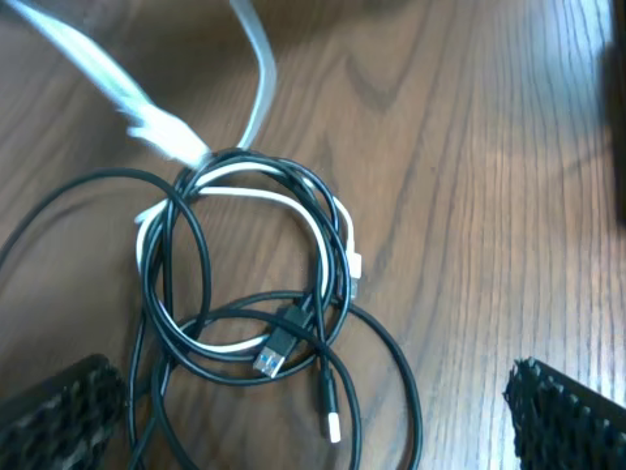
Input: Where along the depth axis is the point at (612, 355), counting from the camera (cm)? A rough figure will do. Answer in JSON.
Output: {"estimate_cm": 23}
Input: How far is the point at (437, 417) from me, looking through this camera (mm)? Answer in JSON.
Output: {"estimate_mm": 221}
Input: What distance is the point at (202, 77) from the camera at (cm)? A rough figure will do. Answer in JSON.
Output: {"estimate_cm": 33}
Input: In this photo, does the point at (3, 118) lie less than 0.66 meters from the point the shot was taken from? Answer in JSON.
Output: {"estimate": true}
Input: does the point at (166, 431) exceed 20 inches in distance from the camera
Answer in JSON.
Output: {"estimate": false}
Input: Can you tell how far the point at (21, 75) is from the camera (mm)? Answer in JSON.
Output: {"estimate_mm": 344}
